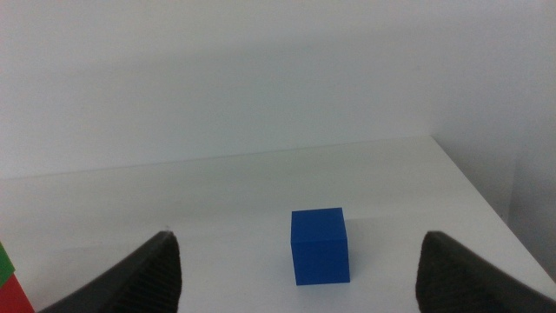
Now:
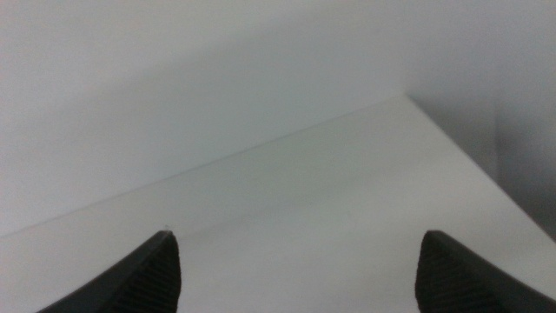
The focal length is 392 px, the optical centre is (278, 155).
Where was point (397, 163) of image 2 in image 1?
[412, 192]
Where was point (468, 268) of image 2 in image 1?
on the gripper
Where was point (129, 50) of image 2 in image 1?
[177, 27]
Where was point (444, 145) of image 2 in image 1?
[462, 185]
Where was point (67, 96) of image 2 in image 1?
[107, 56]
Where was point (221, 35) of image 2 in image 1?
[268, 33]
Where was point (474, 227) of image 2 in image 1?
hidden
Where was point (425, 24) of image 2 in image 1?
[465, 70]
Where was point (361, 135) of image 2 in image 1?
[381, 160]
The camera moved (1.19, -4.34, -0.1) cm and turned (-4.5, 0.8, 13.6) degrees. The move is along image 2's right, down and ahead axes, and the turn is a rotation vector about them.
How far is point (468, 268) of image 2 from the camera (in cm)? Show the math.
Match in image 1: it moves with the camera, so can't triangulate
Depth ≈ 9.2 cm
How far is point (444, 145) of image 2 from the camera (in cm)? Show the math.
Match in image 1: (462, 185)
Lens distortion: small
Without the rotation = (462, 185) rotated by (4.5, -0.8, -13.6) degrees = (454, 111)
Parallax in y = 111 - 145 = -34 px
Pixels from centre = 111 - 155 = -44 px
Depth = (focal length · move down - pixels from centre · move ahead) / parallax = (392 · (-4.34) - (-44) · (-0.1)) / (-34) = (-1701.28 - 4.4) / (-34) = -1705.68 / (-34) = 50.2 cm
